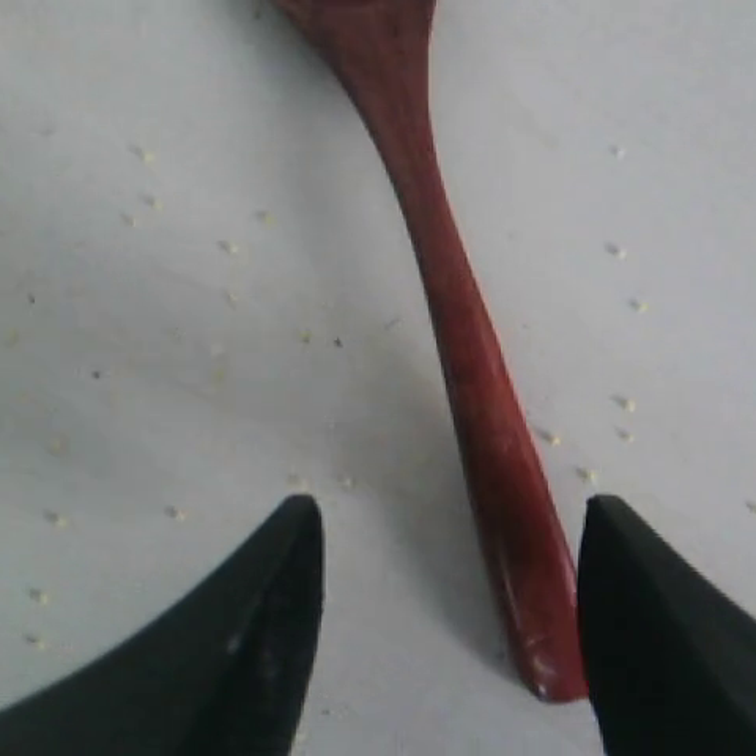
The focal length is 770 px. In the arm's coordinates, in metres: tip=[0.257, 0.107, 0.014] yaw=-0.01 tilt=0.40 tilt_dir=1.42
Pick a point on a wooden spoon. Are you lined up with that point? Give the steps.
Wooden spoon: pixel (374, 40)
Going straight down, the gripper lands at: (445, 520)
Error right in the picture ≈ -0.016 m
Error up in the picture ≈ 0.091 m
Picture right, in the arm's axes = (cos(yaw), sin(yaw)) = (cos(-0.01), sin(-0.01)) = (1.000, -0.010)
Picture up, in the arm's axes = (-sin(yaw), cos(yaw)) = (0.010, 1.000)
Move = error right × picture right + error up × picture up = -0.016 × (1.000, -0.010) + 0.091 × (0.010, 1.000) = (-0.015, 0.091) m
Goal = tip + move = (0.257, 0.107) + (-0.015, 0.091) = (0.242, 0.198) m
Distance to move = √((-0.015)² + 0.091²) = 0.092 m
Lined up (within 0.02 m)? 0.092 ≥ 0.02, so no
